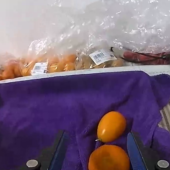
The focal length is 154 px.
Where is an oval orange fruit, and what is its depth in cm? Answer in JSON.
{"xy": [111, 126], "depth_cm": 17.5}
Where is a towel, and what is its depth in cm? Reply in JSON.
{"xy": [56, 105], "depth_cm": 26.4}
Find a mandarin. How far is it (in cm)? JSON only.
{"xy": [109, 164], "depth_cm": 12.8}
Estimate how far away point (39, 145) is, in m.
0.195
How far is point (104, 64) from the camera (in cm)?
31.6
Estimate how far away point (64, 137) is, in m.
0.105
